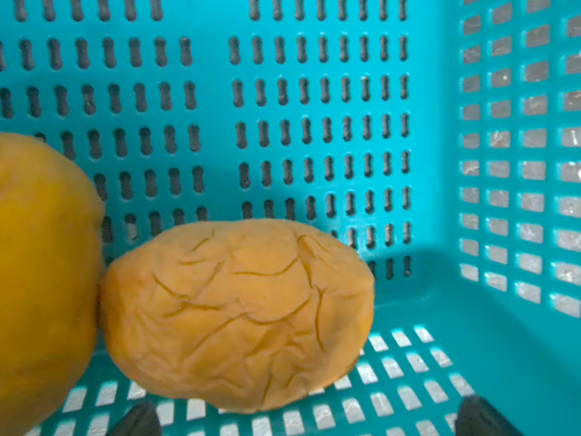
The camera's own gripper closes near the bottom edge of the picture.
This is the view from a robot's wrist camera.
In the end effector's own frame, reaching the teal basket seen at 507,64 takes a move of 7.4 cm to the right, 6.5 cm up and 8.7 cm forward.
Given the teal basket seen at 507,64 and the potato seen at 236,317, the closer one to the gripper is the potato.
